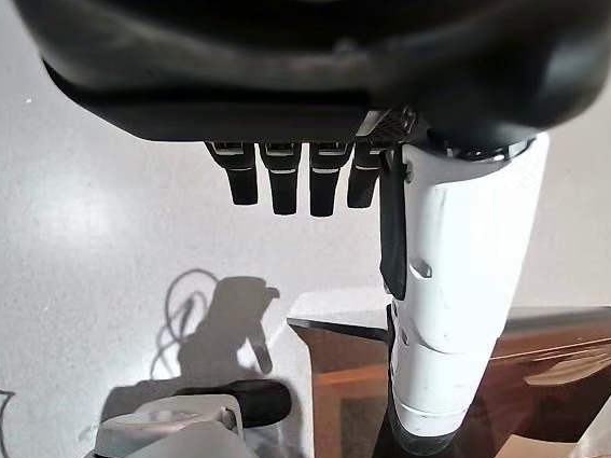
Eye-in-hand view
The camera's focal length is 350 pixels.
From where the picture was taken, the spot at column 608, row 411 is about 73.8 cm away.
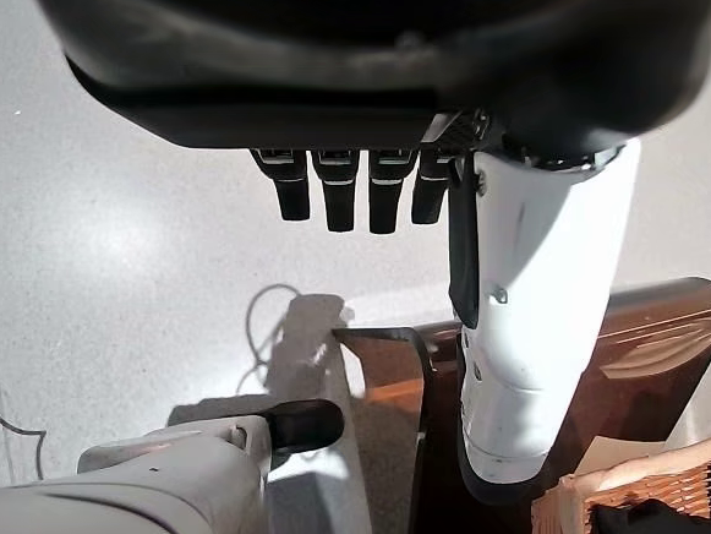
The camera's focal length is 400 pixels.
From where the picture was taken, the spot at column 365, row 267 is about 66.1 cm away.
